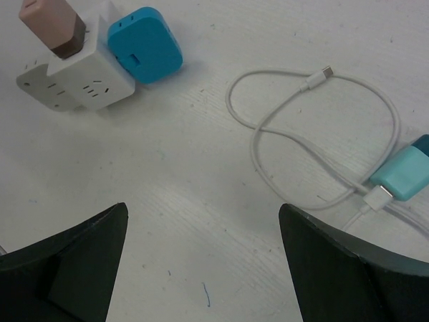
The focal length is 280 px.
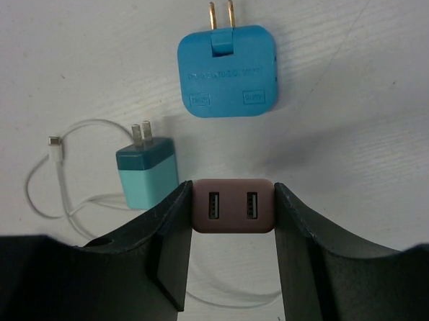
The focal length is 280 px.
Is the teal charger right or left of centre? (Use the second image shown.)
Left
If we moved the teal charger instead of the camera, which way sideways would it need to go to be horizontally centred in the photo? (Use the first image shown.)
Right
